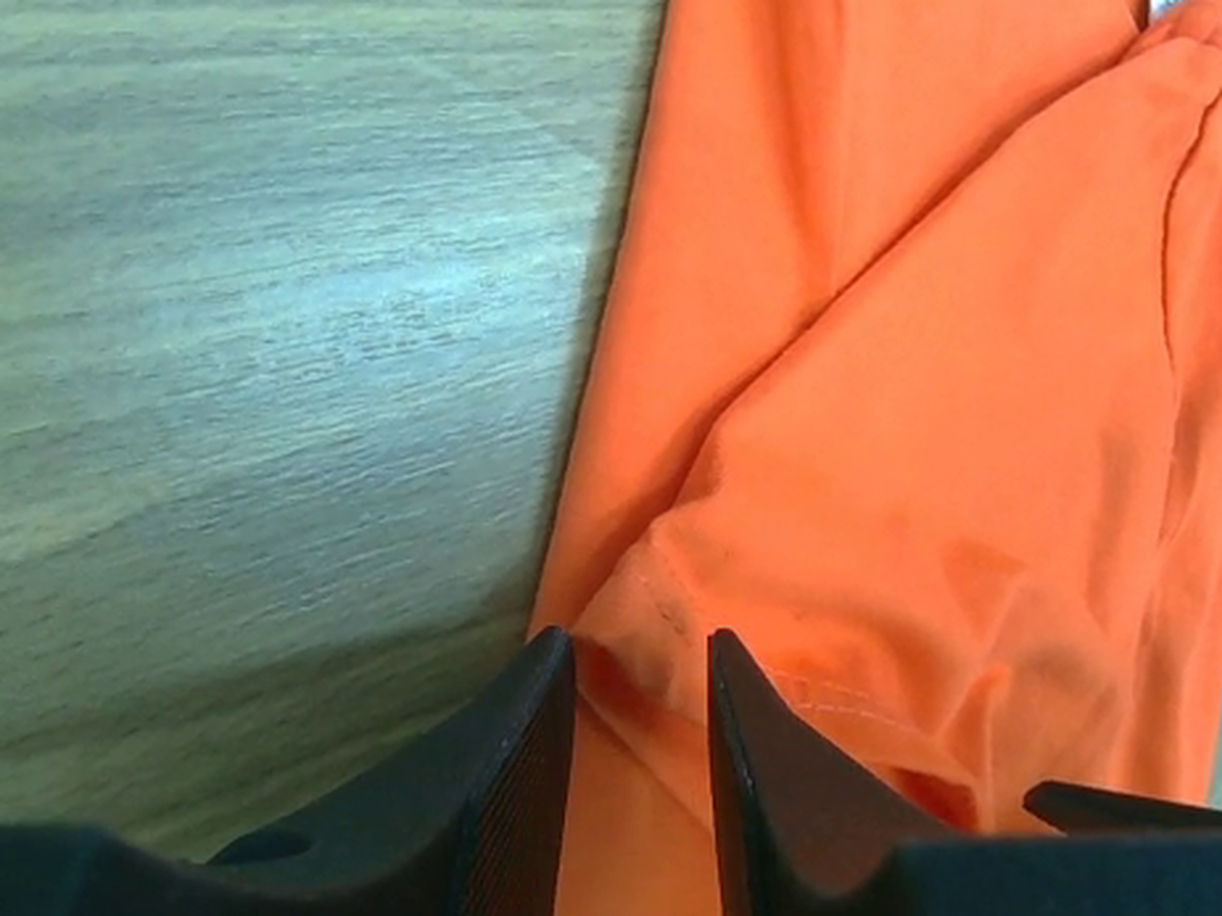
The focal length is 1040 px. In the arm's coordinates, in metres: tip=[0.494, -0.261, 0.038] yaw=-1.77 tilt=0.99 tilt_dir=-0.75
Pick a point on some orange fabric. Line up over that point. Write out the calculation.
Orange fabric: at (972, 244)
Going straight down, the gripper lands at: (606, 628)
Offset right in the image ≈ 0.083 m
Offset up in the image ≈ 0.065 m
Image right, in the arm's axes = (cos(yaw), sin(yaw)) = (cos(-1.77), sin(-1.77)) = (-0.198, -0.980)
Image up, in the arm's axes = (-sin(yaw), cos(yaw)) = (0.980, -0.198)
Move = offset right × image right + offset up × image up = 0.083 × (-0.198, -0.980) + 0.065 × (0.980, -0.198) = (0.047, -0.094) m
Goal = tip + move = (0.494, -0.261) + (0.047, -0.094) = (0.541, -0.355) m
Distance to move = √(0.047² + (-0.094)²) = 0.105 m
Lined up to begin with (within 0.02 m)? 0.105 ≥ 0.02, so no
